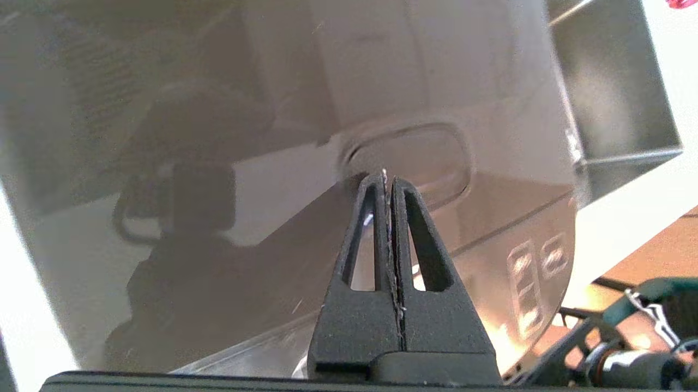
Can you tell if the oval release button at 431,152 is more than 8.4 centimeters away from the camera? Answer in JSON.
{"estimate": true}

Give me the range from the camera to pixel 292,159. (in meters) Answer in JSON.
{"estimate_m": 0.125}

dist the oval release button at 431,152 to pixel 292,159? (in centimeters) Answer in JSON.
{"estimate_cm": 6.1}

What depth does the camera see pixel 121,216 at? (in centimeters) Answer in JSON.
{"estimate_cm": 10.5}

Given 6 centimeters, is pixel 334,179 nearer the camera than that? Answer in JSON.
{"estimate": false}

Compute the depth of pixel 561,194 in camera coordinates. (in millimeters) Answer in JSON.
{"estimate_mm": 190}

